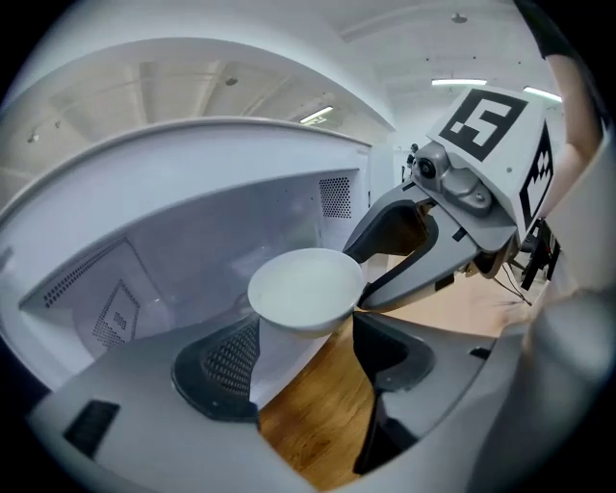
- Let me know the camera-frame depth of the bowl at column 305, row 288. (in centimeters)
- 10.6 cm
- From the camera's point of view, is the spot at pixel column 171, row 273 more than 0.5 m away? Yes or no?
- no
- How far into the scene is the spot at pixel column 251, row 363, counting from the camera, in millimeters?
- 69 mm
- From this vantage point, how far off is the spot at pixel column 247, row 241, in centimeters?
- 35.8 cm
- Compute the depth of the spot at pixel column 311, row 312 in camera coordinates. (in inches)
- 3.5 in
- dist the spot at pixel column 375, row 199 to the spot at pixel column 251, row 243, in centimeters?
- 30.4 cm
